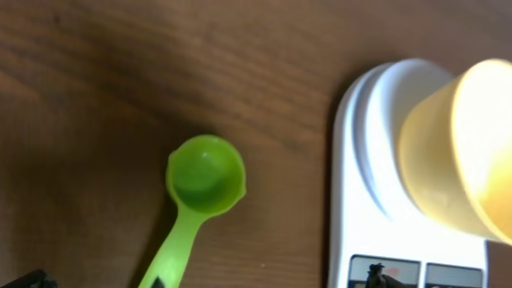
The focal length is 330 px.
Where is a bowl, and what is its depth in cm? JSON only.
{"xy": [479, 148], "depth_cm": 24.9}
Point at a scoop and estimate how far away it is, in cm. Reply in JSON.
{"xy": [205, 178], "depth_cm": 19.9}
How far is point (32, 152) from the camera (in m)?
0.174
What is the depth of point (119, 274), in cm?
18.0
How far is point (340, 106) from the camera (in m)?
0.248
